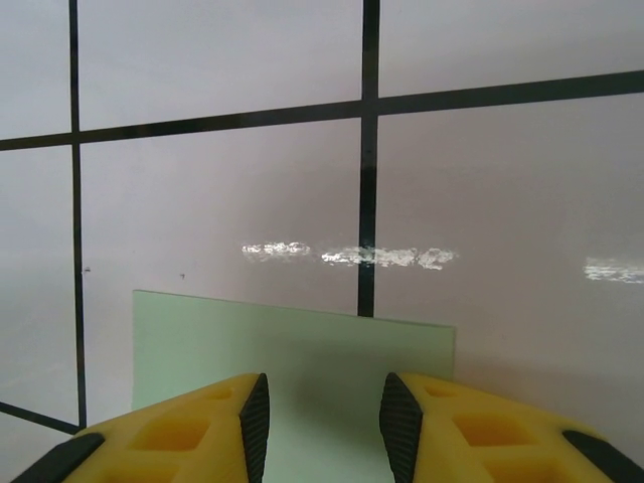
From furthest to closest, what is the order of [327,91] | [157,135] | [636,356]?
[157,135] → [327,91] → [636,356]

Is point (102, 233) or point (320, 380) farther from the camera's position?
point (102, 233)

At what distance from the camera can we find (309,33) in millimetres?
96

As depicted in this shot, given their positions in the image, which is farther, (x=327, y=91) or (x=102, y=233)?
(x=102, y=233)

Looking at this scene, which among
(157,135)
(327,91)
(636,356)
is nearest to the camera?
(636,356)

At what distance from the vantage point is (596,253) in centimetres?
7.5

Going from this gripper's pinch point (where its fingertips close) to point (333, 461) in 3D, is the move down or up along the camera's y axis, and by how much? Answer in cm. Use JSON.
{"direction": "down", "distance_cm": 2.0}

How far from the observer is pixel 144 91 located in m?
0.117

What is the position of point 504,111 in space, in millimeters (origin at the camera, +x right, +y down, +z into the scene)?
(37, -27, 80)

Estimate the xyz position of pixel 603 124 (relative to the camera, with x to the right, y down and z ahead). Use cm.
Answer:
(5.3, -2.3, 7.4)

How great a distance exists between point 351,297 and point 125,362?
0.080 m

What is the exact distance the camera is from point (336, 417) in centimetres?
9.8

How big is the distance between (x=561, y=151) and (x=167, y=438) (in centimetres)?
9.2

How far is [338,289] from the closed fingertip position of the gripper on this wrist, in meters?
0.024

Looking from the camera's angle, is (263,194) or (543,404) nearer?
(543,404)

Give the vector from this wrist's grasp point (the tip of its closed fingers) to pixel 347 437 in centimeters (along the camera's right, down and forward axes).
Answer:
(0.4, 1.3, 0.4)

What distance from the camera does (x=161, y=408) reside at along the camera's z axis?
73 mm

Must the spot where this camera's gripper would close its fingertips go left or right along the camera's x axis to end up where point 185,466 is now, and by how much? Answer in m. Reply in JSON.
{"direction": "left", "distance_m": 0.022}

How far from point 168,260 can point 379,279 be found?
6.3cm

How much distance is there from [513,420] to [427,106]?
0.208 feet

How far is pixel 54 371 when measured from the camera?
0.458ft

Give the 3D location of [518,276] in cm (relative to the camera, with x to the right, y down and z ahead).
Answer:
(4.0, 0.6, 8.1)

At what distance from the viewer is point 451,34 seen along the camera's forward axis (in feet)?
0.273

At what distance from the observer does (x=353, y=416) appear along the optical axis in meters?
0.096

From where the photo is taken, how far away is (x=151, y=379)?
12.2cm

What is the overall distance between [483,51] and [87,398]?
155 mm

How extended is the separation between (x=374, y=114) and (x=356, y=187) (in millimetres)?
17
